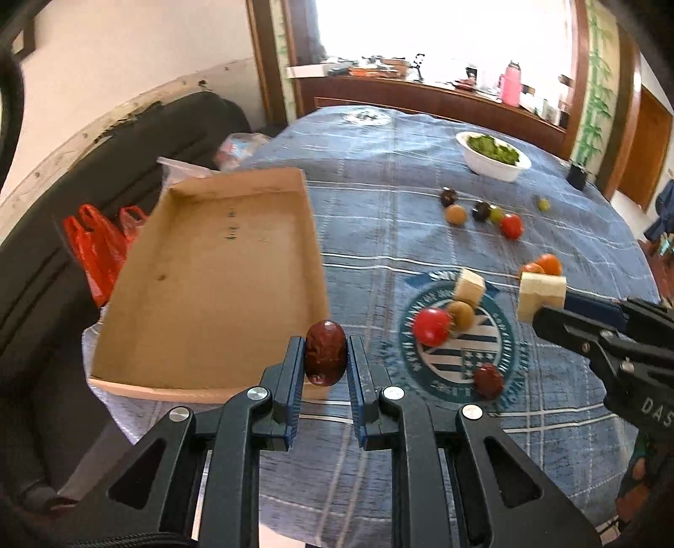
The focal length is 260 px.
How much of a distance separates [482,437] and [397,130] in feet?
2.08

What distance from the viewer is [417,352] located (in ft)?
0.66

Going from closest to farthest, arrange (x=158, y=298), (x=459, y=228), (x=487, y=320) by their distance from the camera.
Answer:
1. (x=487, y=320)
2. (x=158, y=298)
3. (x=459, y=228)

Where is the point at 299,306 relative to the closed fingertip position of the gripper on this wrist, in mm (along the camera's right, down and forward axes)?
(-23, -8, 105)

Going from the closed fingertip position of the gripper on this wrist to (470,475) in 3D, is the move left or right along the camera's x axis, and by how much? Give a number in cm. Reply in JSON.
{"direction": "right", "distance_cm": 3.9}

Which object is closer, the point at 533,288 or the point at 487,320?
the point at 533,288

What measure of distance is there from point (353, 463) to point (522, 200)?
454 millimetres

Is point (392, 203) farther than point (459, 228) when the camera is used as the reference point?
Yes

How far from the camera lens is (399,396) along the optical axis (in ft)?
0.25

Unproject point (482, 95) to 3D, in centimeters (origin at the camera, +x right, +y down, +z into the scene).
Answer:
(56.6, -64.7, 63.4)

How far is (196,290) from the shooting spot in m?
0.25

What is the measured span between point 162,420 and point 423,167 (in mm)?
435

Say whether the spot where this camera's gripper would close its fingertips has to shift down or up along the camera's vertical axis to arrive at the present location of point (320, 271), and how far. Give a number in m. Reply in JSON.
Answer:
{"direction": "up", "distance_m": 0.039}

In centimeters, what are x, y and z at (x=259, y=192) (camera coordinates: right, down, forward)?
(-9.6, -12.4, 36.2)

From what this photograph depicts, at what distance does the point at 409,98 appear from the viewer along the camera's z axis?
2.482 feet

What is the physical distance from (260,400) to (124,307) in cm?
22.5

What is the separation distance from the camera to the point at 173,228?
12.36 inches

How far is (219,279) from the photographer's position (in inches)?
10.03

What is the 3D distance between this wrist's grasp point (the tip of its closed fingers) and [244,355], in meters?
0.10

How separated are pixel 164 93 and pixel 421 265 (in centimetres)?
145.2

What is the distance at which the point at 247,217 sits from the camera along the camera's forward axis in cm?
32.6

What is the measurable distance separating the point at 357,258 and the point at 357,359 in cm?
18.4

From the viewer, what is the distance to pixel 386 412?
0.07 metres

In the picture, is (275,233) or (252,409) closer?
(252,409)

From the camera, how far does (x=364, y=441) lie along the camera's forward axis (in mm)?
67

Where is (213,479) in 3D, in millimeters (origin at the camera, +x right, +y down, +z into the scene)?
(-27, 48, 44)

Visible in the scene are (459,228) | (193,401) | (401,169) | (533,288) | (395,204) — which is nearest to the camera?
(533,288)
